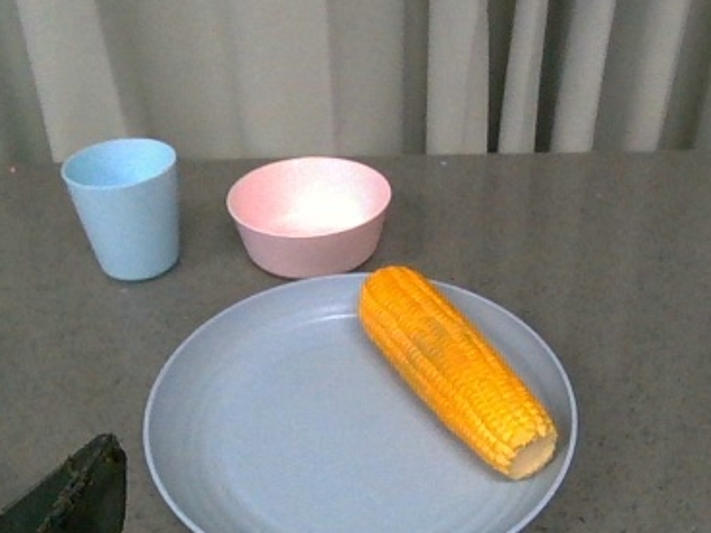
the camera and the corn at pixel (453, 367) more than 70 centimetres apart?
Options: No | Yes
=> No
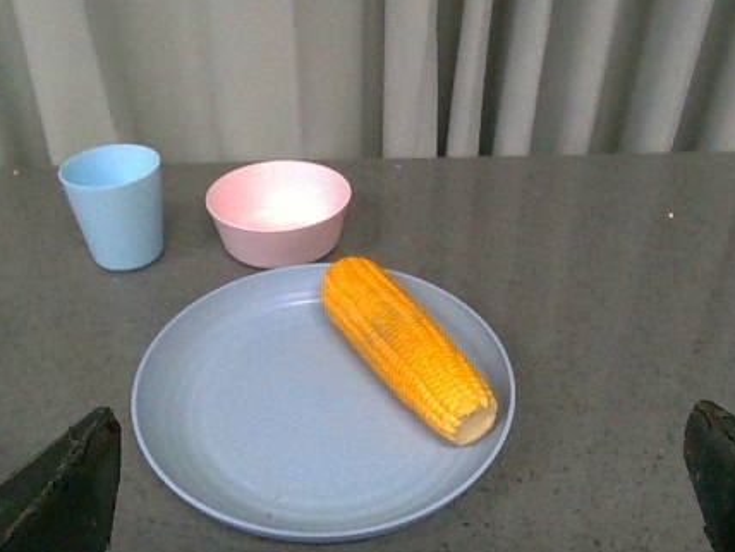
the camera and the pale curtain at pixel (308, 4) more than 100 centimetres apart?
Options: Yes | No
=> No
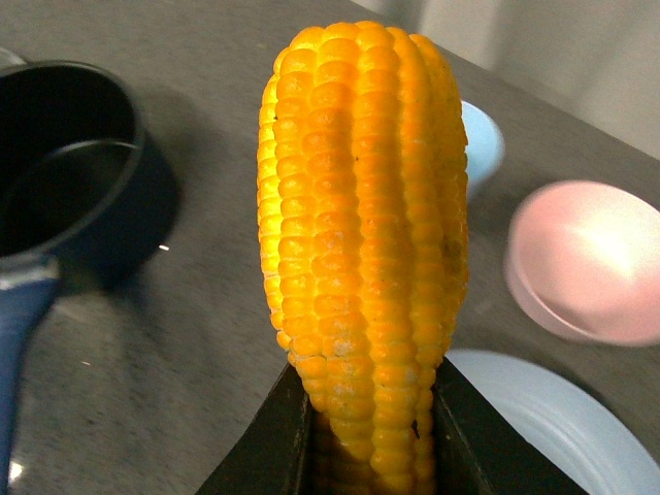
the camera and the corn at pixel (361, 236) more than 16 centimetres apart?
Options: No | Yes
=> No
